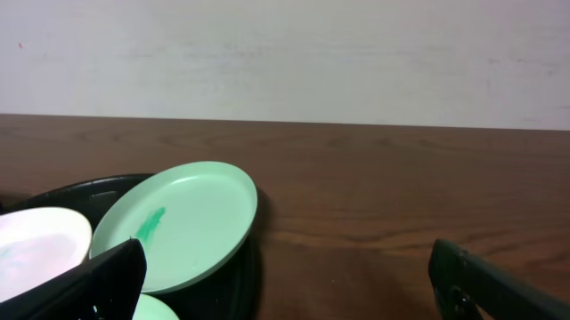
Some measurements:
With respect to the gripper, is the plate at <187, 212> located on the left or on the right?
Left

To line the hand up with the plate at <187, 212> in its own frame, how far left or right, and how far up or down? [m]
Left: 0.117 meters; down: 0.134 meters

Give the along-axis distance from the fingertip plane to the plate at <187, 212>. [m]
0.220 meters

